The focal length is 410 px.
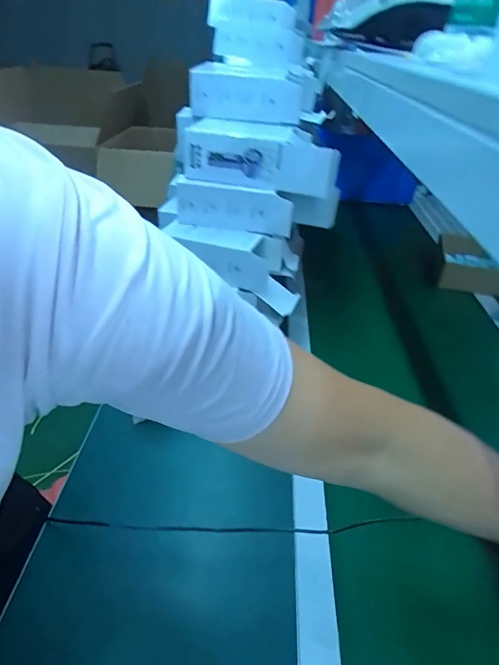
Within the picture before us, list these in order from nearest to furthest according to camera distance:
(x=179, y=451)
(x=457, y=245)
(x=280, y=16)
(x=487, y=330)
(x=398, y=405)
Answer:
(x=398, y=405) < (x=179, y=451) < (x=280, y=16) < (x=487, y=330) < (x=457, y=245)

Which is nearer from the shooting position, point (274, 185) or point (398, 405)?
point (398, 405)

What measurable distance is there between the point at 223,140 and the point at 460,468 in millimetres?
522

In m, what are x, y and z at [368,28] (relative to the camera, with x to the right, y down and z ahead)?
(0.182, -0.468, 0.633)

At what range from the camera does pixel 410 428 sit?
0.305m

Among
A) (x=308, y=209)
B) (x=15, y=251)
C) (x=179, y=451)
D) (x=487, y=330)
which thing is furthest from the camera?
(x=487, y=330)

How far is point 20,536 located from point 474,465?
21.58 inches

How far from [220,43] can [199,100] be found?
7.14 inches

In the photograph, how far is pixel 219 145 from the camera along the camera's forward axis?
23.74 inches

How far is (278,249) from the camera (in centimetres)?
68.2

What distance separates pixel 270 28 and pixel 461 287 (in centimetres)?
70.1

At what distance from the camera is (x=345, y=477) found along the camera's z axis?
12.15 inches

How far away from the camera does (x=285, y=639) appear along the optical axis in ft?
1.685

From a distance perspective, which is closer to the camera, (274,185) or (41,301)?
(41,301)

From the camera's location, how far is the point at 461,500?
315 millimetres

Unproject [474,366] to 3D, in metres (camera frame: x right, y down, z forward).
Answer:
(0.450, 0.068, 0.824)

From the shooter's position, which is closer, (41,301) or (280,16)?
(41,301)

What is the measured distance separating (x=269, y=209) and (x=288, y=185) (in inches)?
1.77

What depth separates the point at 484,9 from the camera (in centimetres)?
43.9

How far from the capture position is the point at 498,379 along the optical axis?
781 mm

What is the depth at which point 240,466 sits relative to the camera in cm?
57.2

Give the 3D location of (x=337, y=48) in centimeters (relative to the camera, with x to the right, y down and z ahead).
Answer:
(13.7, -44.1, 64.0)

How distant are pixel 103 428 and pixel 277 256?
1.252 ft
